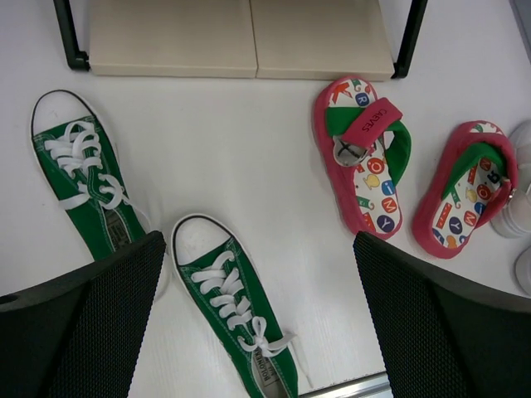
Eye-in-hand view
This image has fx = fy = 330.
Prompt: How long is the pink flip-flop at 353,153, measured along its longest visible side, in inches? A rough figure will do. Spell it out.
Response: ten inches

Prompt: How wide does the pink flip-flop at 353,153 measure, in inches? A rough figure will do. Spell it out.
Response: five inches

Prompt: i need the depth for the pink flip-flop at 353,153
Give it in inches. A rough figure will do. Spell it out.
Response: seventeen inches

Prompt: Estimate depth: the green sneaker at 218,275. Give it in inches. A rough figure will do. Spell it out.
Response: fifteen inches

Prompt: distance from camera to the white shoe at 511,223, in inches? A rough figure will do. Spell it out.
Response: twenty inches

